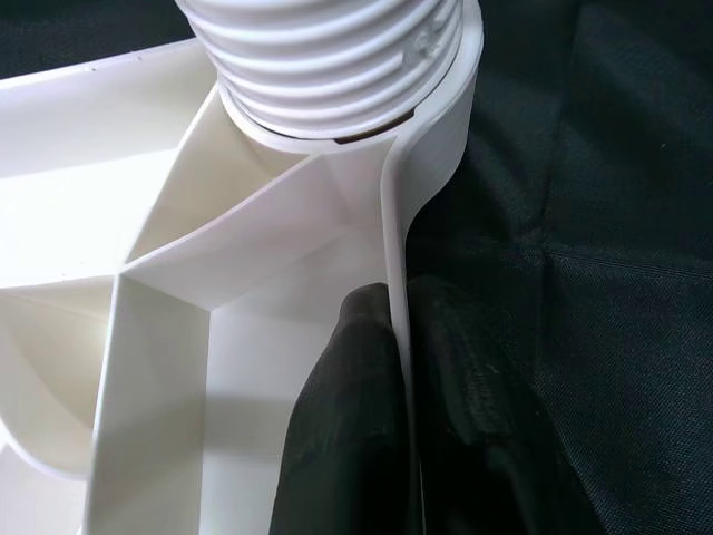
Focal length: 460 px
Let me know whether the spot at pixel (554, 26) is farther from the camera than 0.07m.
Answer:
yes
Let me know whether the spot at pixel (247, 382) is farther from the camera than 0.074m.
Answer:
yes
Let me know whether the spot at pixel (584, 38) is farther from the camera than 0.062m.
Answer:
yes
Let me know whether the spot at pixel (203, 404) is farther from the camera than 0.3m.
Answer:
no
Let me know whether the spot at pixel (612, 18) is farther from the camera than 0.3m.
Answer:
no
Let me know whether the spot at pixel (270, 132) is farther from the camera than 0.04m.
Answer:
yes
